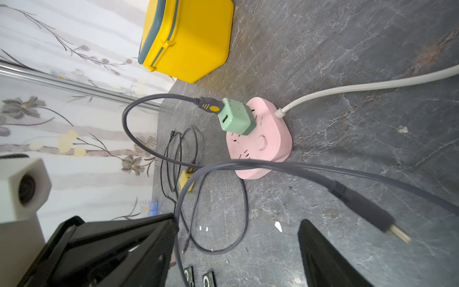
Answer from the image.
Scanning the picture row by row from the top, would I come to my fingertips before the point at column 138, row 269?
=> Yes.
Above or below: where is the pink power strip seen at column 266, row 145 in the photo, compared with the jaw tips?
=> In the photo, the pink power strip seen at column 266, row 145 is above the jaw tips.
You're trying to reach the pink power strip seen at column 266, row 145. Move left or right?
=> From what I can see, right.
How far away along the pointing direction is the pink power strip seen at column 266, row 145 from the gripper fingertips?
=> 12.0 cm forward.
